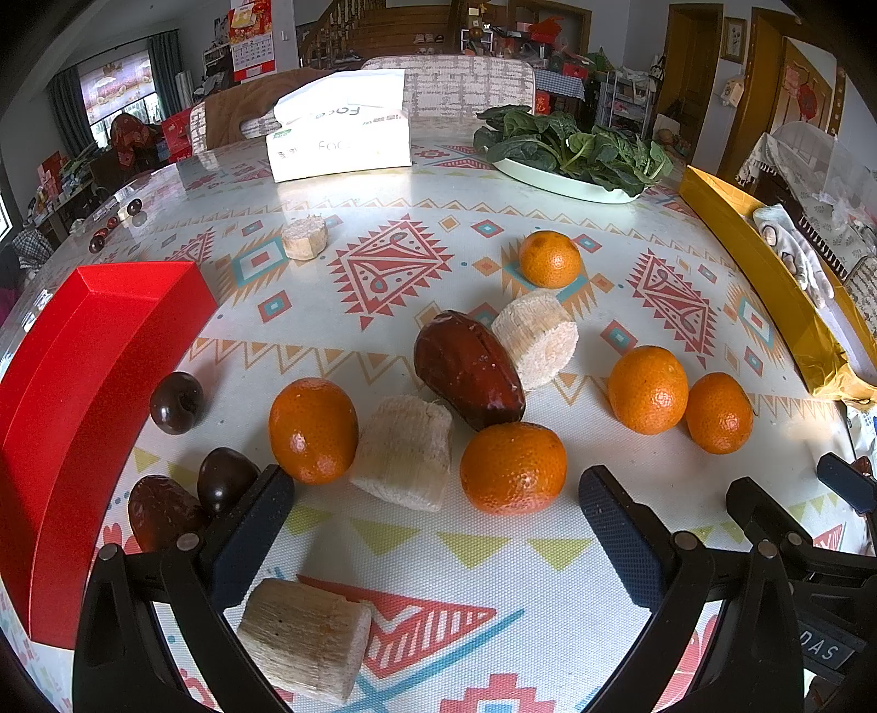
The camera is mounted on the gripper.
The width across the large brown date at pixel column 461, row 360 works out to 2.6 cm.
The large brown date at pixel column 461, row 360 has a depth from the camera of 10.8 cm.
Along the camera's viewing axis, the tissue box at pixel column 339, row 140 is 23.9 cm out.
